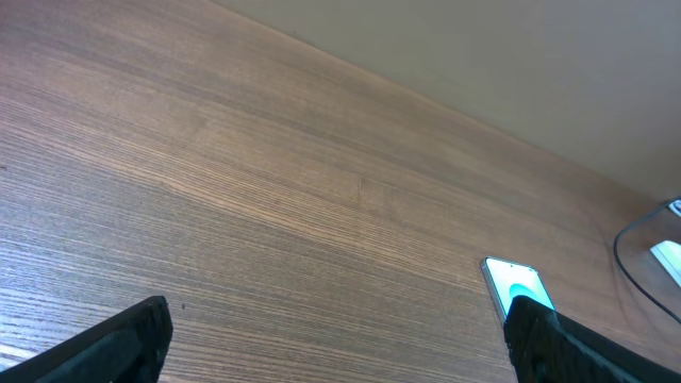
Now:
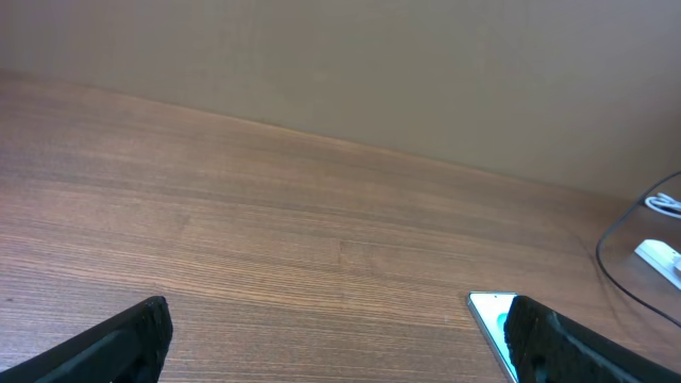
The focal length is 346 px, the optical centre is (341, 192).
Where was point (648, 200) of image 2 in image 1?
[673, 204]
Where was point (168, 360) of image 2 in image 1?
[170, 264]
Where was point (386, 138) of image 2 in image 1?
[423, 82]
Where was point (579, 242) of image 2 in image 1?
[598, 229]
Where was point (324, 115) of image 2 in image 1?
[362, 42]
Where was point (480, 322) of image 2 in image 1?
[492, 288]
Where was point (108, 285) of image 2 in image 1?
[111, 174]
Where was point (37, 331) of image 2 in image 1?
[32, 206]
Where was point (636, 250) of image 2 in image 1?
[652, 249]
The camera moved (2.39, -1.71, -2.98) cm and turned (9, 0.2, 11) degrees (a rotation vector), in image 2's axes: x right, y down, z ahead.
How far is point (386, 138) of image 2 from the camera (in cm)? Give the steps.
In image 1: (423, 82)
Lens distortion: small
Without the rotation = (423, 82) rotated by (-9, -0.2, -11) degrees = (402, 126)
Shift in x = 402 - 386 = 16 px
Pixels from centre = 402 - 341 = 61 px
Depth = (focal length × move right - pixels from centre × move ahead) / shift = (346 × 2.39 - 61 × (-2.98)) / 16 = (826.94 - (-181.78)) / 16 = 1008.72 / 16 = 63.0 cm
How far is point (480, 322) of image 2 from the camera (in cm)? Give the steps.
In image 1: (492, 288)
Lens distortion: small
Without the rotation = (492, 288) rotated by (-9, -0.2, -11) degrees = (520, 316)
Shift in x = 520 - 480 = 40 px
Pixels from centre = 520 - 341 = 179 px
Depth = (focal length × move right - pixels from centre × move ahead) / shift = (346 × 2.39 - 179 × (-2.98)) / 40 = (826.94 - (-533.42)) / 40 = 1360.36 / 40 = 34.0 cm
